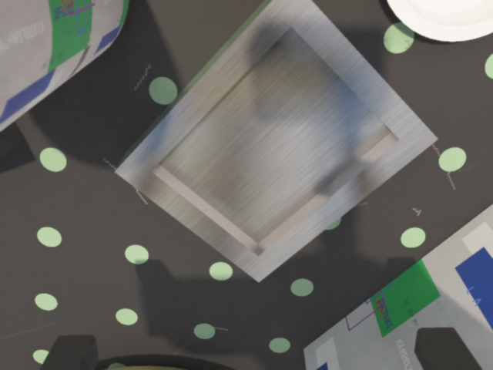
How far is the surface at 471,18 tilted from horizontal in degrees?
~76 deg.
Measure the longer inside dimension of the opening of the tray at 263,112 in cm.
~6.6 cm.
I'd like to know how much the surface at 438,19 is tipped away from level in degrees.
~76 deg.
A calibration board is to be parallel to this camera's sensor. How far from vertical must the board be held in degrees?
~62 deg.
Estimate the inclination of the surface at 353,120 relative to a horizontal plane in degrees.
~0 deg.
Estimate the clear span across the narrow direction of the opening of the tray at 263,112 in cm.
~5.1 cm.
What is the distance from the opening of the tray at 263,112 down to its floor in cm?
~0.8 cm.
